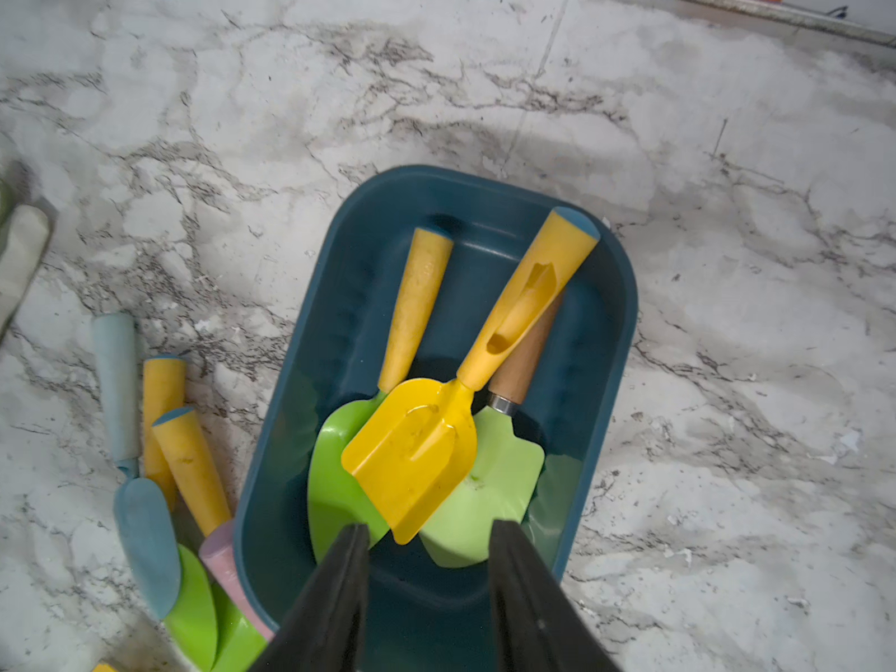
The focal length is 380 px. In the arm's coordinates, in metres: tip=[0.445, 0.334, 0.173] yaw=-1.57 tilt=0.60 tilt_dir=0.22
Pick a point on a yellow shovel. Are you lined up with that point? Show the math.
Yellow shovel: pixel (411, 453)
Where the gripper would land, going straight down: (452, 458)
Error right in the picture ~ -0.023 m
Error up in the picture ~ 0.001 m
Picture right, in the arm's axes = (cos(yaw), sin(yaw)) = (cos(-1.57), sin(-1.57)) = (0.001, -1.000)
Picture up, in the arm's axes = (-sin(yaw), cos(yaw)) = (1.000, 0.001)
Move = error right * picture right + error up * picture up = -0.023 * (0.001, -1.000) + 0.001 * (1.000, 0.001) = (0.001, 0.023) m
Goal = tip + move = (0.445, 0.334) + (0.001, 0.023) = (0.446, 0.357) m
Length of the move = sqrt(0.001**2 + 0.023**2) = 0.023 m
Lined up (within 0.02 m)? 0.023 >= 0.02, so no
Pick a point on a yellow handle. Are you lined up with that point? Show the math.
Yellow handle: pixel (568, 236)
Where the gripper would land, going straight down: (452, 458)
Error right in the picture ~ 0.058 m
Error up in the picture ~ 0.103 m
Picture right, in the arm's axes = (cos(yaw), sin(yaw)) = (cos(-1.57), sin(-1.57)) = (0.001, -1.000)
Picture up, in the arm's axes = (-sin(yaw), cos(yaw)) = (1.000, 0.001)
Move = error right * picture right + error up * picture up = 0.058 * (0.001, -1.000) + 0.103 * (1.000, 0.001) = (0.103, -0.058) m
Goal = tip + move = (0.445, 0.334) + (0.103, -0.058) = (0.548, 0.276) m
Length of the move = sqrt(0.103**2 + (-0.058)**2) = 0.118 m
Lined up (within 0.02 m)? 0.118 >= 0.02, so no
